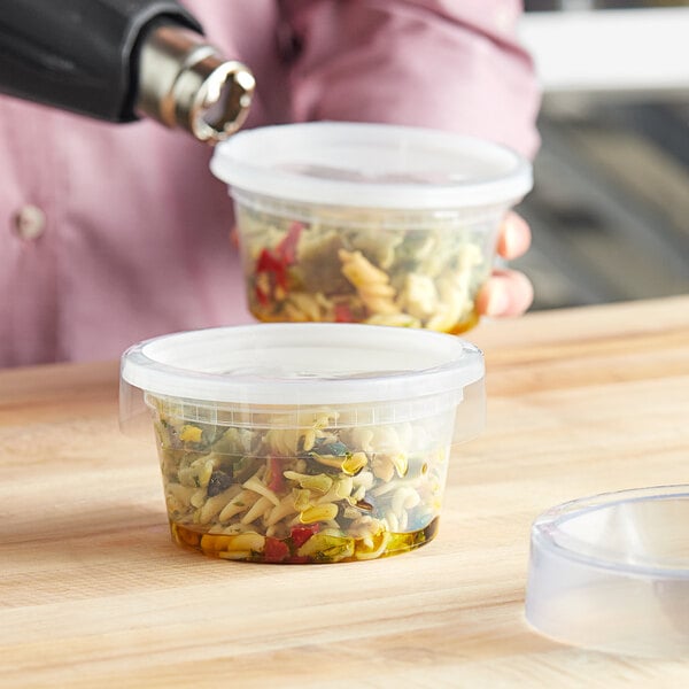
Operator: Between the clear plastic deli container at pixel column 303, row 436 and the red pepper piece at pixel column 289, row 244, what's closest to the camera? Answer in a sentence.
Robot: Out of the clear plastic deli container at pixel column 303, row 436 and the red pepper piece at pixel column 289, row 244, closest to the camera is the clear plastic deli container.
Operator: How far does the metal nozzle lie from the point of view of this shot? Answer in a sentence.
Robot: The distance from the camera to the metal nozzle comes out to 81.5 centimetres.
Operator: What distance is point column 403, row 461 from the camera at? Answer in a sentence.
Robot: The depth of point column 403, row 461 is 69.0 centimetres.
